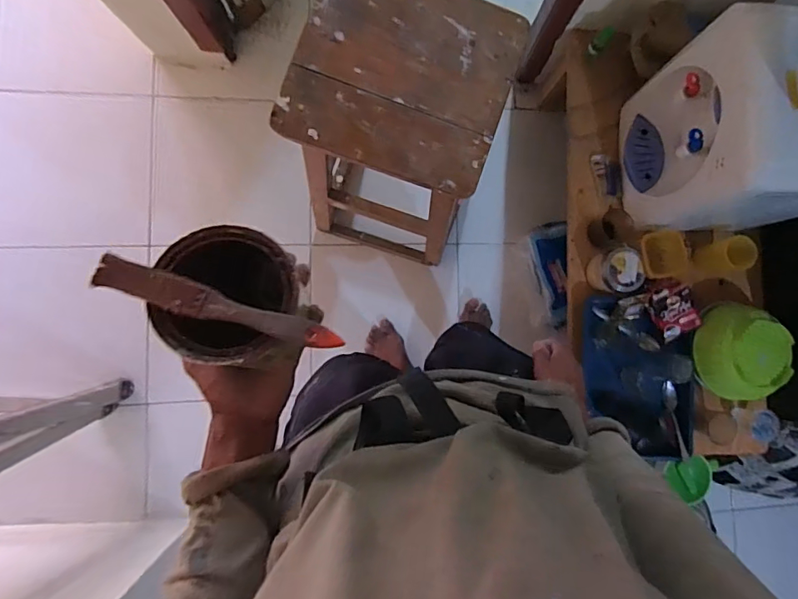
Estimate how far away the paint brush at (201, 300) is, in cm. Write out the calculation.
Opposite edges: (98, 265), (341, 347)
Real size across the line of sight ≈ 18.7 cm
Size in the image = √((341 - 98)² + (347 - 265)²) = 256 px
Focal length ≈ 500 px
Depth = focal length · real size / size in the image = 500 · 18.7 / 256 = 36.5 cm
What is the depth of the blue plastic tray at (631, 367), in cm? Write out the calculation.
Opposite edges: (587, 298), (688, 454)
Real size across the line of sight ≈ 40.3 cm
Size in the image = √((688 - 587)² + (454 - 298)²) = 186 px
Depth = focal length · real size / size in the image = 500 · 40.3 / 186 = 108.3 cm
